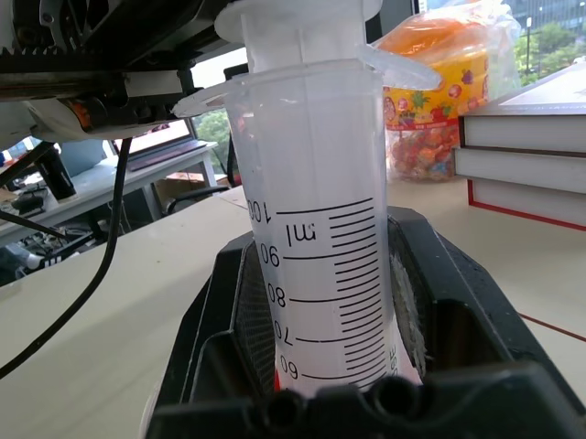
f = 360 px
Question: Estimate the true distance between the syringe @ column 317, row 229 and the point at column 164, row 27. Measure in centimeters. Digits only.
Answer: 5.8

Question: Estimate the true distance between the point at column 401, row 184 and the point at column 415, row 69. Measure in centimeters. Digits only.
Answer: 43.3

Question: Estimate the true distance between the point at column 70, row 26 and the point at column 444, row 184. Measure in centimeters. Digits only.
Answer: 44.5

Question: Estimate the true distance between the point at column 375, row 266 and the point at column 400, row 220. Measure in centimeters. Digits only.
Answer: 1.2

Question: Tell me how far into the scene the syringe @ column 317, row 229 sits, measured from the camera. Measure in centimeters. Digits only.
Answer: 7.5

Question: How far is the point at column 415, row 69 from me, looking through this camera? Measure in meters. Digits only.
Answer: 0.077

